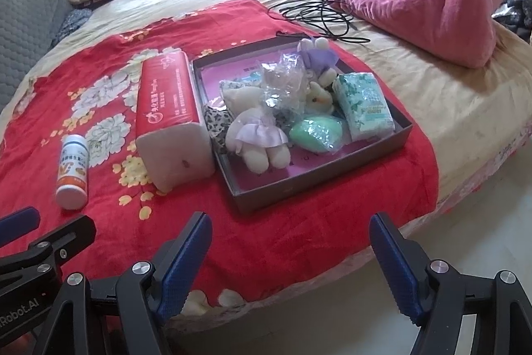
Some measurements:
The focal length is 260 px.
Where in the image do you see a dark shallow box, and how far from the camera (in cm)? x=323, y=172, 26.0 centimetres
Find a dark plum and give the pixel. I can't spot any dark plum.
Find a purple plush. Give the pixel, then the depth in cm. x=319, y=52, 30.5 centimetres
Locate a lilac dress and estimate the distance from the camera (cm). x=259, y=137, 25.0 centimetres
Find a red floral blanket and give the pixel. x=104, y=96
